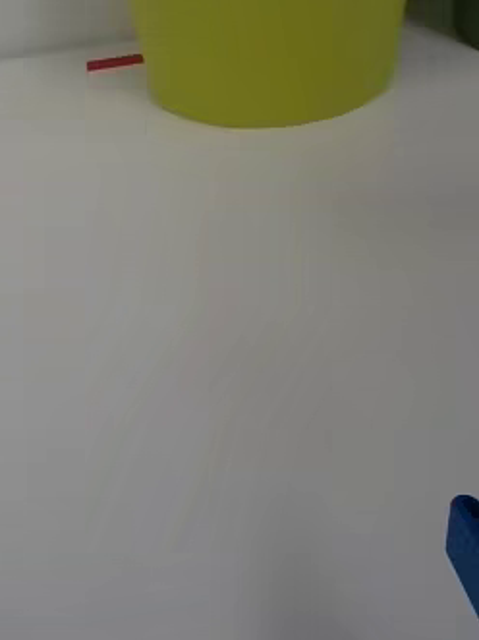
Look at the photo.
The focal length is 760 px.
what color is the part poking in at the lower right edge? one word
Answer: Blue
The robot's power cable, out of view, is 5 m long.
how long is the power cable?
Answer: 5 m
Are the camera and the point at <277, 265> separated by more than 0.8 meters?
Answer: no
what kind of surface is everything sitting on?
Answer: Things are on a plain, smooth white surface.
How far is the red tape strip near <114, 60> from where the picture was taken?
Answer: 0.542 meters from the camera.
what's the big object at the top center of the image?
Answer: a yellow-green container
